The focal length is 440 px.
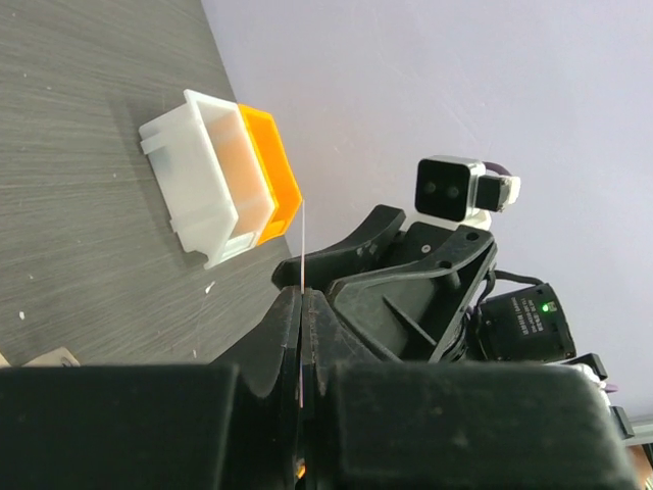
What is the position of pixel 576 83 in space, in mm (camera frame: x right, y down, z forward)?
(377, -244, 677)

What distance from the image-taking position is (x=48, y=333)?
0.302 metres

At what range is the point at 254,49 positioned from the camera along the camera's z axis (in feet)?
2.575

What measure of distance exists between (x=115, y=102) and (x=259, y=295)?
1.005ft

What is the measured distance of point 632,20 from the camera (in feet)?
2.124

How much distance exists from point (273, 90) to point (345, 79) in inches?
5.15

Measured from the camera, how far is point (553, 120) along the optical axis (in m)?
0.693

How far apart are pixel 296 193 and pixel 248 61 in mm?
293

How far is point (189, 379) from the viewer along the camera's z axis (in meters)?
0.033

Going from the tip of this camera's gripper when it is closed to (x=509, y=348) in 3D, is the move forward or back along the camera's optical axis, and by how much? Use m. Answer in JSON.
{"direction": "forward", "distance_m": 0.164}

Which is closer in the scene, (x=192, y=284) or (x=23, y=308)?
(x=23, y=308)

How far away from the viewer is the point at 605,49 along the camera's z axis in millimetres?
661

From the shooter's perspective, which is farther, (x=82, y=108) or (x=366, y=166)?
(x=366, y=166)

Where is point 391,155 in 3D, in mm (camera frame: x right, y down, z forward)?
(110, -153, 760)

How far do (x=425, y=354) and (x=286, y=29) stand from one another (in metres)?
0.695

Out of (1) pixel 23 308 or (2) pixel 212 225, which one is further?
(2) pixel 212 225

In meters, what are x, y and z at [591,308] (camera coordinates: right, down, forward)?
(0.429, 0.104, 0.729)

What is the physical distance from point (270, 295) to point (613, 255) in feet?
1.772

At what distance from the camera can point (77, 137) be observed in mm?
387

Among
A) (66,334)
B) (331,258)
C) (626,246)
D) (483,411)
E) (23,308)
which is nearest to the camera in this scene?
(483,411)

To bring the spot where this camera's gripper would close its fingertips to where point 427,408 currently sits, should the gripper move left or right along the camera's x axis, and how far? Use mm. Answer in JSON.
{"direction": "right", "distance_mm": 17}

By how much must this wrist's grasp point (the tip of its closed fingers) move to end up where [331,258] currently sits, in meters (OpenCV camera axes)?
(0.012, -0.011, 0.102)

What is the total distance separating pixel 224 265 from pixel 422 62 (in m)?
0.463

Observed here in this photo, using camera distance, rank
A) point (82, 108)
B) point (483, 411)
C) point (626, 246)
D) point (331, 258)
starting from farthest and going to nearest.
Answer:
point (626, 246) > point (82, 108) > point (331, 258) > point (483, 411)

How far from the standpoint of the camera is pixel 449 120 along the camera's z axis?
729 mm

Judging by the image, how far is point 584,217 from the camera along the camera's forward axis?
27.84 inches

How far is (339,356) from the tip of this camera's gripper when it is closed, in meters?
0.061
